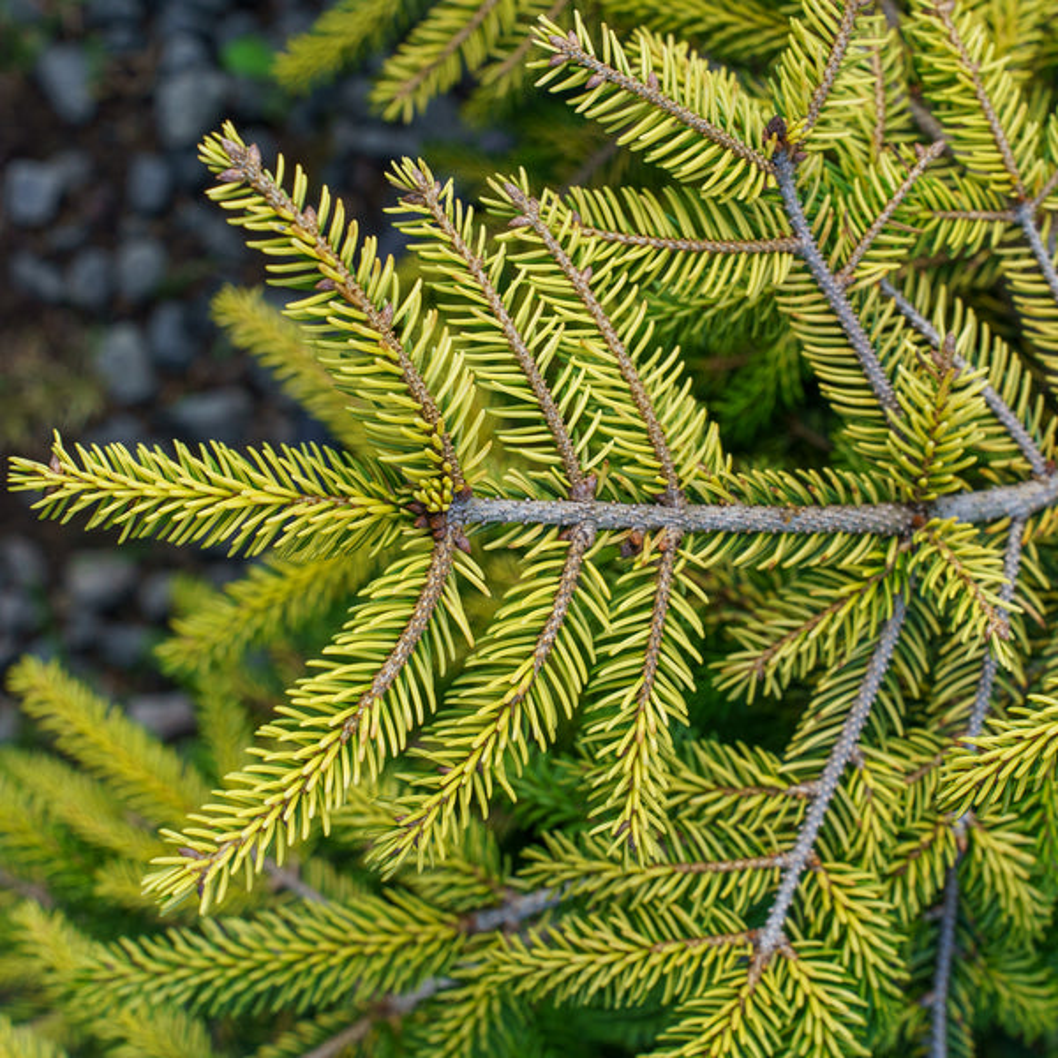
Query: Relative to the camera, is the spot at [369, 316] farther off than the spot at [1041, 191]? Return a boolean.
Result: False
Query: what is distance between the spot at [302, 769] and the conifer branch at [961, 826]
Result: I get 6.4 inches.
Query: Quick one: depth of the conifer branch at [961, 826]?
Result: Maybe 13.3 inches.
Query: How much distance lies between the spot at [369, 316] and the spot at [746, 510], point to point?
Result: It comes to 3.7 inches.
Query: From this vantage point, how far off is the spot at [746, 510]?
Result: The camera is 12.3 inches from the spot at [746, 510].
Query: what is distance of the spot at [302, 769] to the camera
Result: Maybe 11.1 inches.
